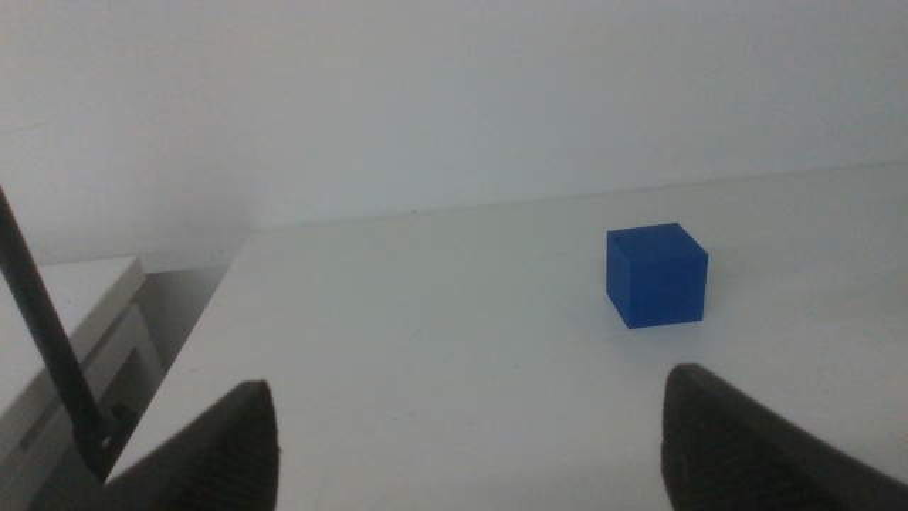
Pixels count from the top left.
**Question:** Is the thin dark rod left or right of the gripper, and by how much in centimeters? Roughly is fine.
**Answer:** 28 cm left to line up with the thin dark rod.

